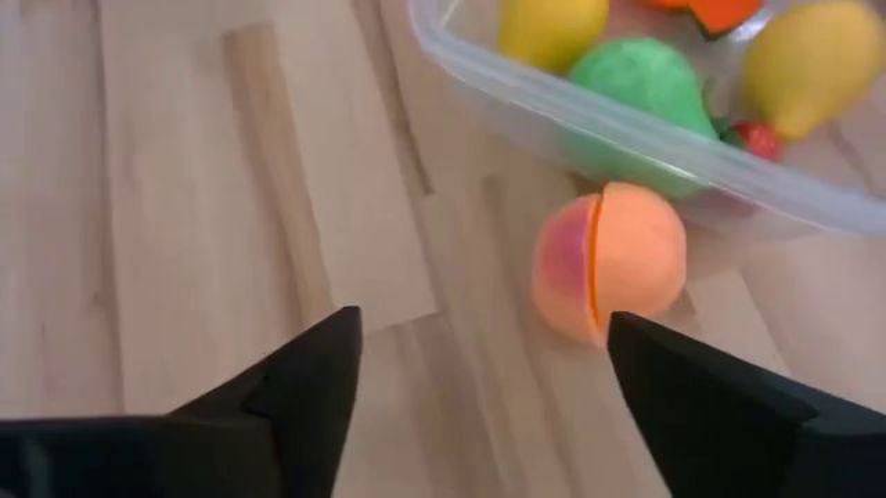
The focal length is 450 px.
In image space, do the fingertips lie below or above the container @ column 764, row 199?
below
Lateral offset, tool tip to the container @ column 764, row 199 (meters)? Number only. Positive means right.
0.083
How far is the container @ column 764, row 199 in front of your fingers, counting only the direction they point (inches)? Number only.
1.2
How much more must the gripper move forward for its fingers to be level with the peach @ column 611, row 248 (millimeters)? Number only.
38
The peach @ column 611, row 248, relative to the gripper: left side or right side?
right
